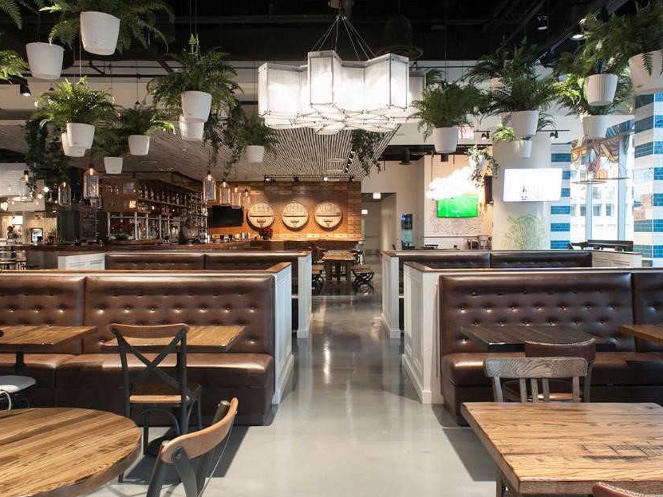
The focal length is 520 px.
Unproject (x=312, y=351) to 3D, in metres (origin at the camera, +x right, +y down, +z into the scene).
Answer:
(-0.24, 1.30, 6.51)

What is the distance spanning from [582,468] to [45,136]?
22.6ft

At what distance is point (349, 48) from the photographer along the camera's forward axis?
7.71 m

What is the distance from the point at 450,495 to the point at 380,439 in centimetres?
88

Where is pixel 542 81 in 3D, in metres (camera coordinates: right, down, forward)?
(2.29, -1.81, 5.56)

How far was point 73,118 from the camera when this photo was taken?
5364 millimetres

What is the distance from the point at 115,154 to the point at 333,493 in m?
5.92

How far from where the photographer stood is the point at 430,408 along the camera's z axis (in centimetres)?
437

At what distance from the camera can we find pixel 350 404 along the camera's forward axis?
4459 mm

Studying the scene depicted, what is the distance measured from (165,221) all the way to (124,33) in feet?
40.7

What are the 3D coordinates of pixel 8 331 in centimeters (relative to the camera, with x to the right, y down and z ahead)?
(-227, 58, 366)

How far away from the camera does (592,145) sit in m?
8.60

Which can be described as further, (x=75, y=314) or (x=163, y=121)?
(x=163, y=121)

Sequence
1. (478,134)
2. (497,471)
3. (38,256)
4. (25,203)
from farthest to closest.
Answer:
(25,203) > (478,134) > (38,256) > (497,471)

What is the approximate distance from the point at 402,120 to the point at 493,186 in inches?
217

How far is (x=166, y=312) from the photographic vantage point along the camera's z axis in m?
4.49

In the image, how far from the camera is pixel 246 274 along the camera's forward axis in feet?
14.8

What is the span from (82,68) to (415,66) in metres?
5.54

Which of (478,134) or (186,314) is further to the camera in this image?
(478,134)

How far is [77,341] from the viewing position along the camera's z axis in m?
4.47

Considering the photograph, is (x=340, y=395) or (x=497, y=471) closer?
(x=497, y=471)

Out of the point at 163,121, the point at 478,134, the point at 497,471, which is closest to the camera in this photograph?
the point at 497,471

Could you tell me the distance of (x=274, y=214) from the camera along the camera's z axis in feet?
62.6
